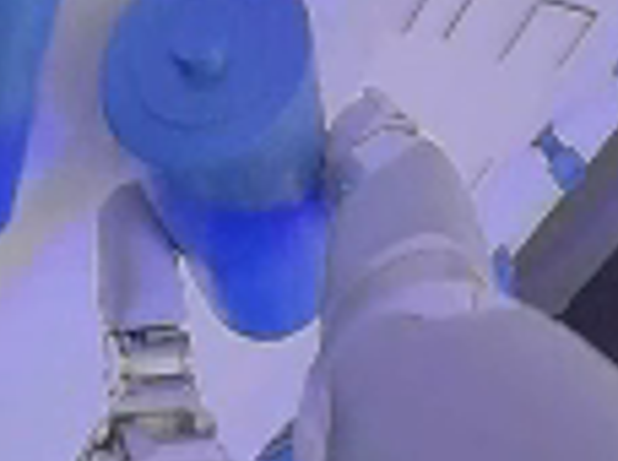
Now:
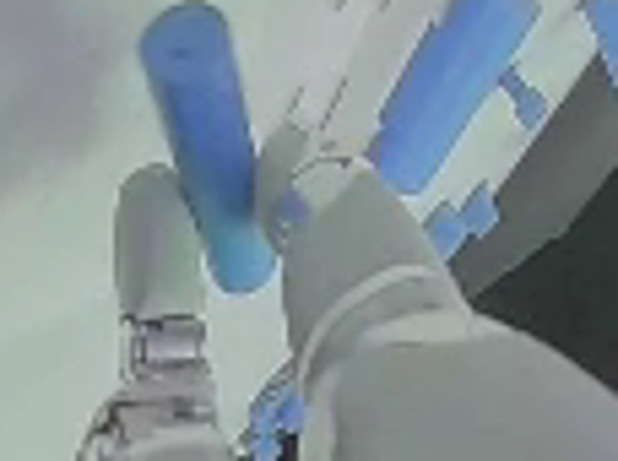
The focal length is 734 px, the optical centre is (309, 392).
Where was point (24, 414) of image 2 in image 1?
[29, 444]
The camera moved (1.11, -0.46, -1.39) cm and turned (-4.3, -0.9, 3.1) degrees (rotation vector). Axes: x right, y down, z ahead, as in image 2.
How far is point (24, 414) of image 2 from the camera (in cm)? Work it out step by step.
Same point in image 1: (29, 444)
Lens distortion: too large to triangulate
Depth ~ 21.5 cm
